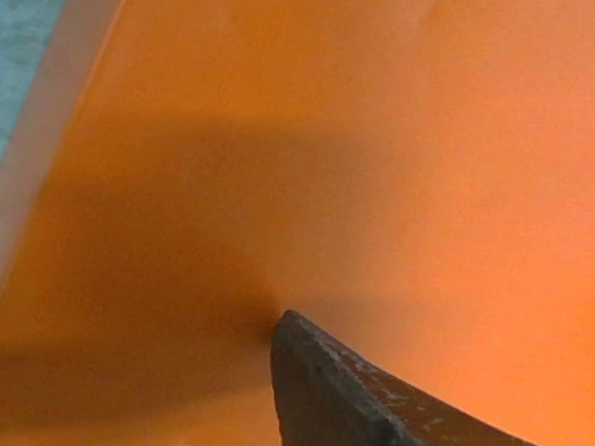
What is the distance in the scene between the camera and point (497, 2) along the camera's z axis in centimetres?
14.3

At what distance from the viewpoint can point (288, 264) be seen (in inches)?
5.57

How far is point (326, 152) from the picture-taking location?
5.43 inches

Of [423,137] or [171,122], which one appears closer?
[171,122]

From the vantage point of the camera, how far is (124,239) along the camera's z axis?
0.13m

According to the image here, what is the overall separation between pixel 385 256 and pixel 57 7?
3.90 inches

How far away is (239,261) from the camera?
137 mm

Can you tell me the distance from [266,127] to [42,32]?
0.08 metres

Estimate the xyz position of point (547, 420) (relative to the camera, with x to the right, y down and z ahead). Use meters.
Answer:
(0.056, 0.046, 0.182)

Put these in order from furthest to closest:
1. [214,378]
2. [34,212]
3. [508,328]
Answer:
1. [508,328]
2. [214,378]
3. [34,212]

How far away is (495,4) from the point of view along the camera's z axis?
0.14 meters

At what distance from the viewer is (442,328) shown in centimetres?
16.1

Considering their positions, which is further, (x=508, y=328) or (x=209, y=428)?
(x=508, y=328)

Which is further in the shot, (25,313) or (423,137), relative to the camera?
(423,137)

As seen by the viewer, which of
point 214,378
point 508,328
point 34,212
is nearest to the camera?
point 34,212

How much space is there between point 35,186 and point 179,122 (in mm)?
28

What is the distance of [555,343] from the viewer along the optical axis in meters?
0.18

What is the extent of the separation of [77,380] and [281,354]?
0.04 metres

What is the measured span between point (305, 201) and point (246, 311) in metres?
0.02

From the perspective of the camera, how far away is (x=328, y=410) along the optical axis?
0.11 meters

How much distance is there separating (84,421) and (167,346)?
2.2cm

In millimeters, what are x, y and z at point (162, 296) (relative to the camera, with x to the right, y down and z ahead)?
(-25, 14, 132)

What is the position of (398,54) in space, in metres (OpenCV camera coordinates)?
(0.017, -0.031, 0.138)
